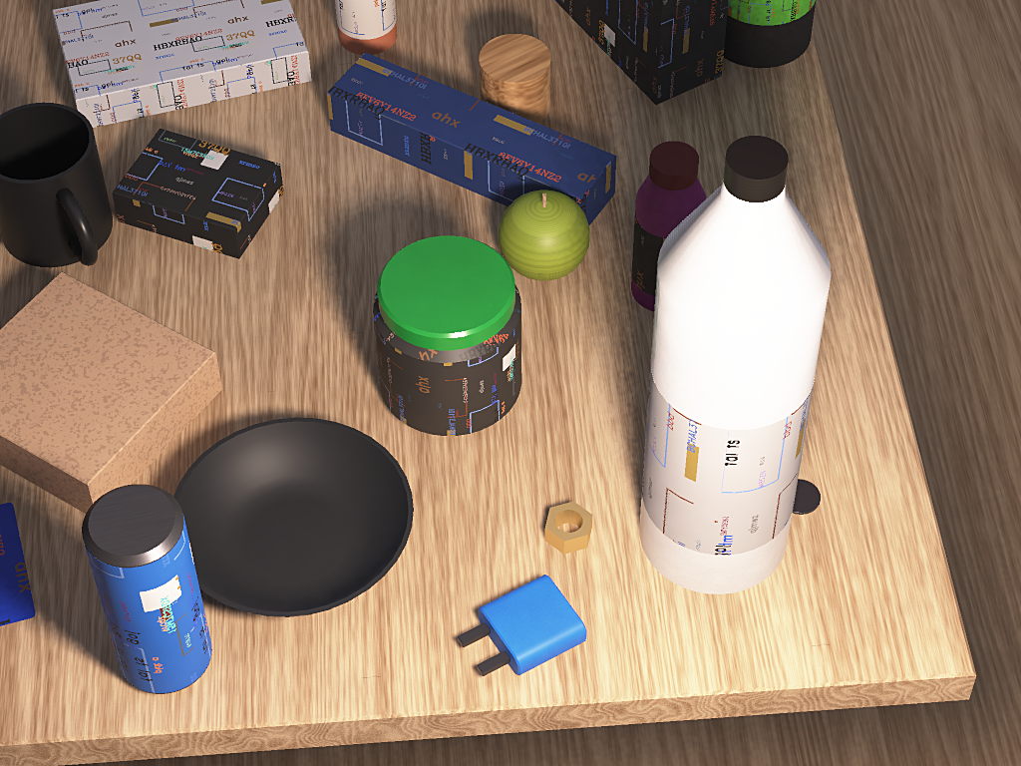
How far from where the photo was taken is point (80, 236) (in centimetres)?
132.9

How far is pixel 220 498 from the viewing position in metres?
1.251

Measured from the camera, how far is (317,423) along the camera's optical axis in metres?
1.262

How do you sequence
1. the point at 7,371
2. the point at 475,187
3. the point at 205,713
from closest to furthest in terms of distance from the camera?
the point at 205,713
the point at 7,371
the point at 475,187

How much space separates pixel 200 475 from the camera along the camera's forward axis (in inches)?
48.99

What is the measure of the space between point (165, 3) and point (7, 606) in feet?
1.640

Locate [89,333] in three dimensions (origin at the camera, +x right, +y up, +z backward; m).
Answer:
(-0.261, 0.031, -1.301)

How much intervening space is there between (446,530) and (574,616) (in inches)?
4.20

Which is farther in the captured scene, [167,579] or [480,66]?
[480,66]

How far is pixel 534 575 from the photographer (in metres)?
1.229

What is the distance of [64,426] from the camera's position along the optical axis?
1255 millimetres

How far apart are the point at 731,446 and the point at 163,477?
1.209ft

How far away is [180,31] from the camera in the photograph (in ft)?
4.893

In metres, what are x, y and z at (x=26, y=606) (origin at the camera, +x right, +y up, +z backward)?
(-0.281, -0.130, -1.217)

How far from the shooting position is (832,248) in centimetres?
139.3

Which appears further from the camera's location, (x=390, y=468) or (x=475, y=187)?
(x=475, y=187)

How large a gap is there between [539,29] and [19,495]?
1.727 feet
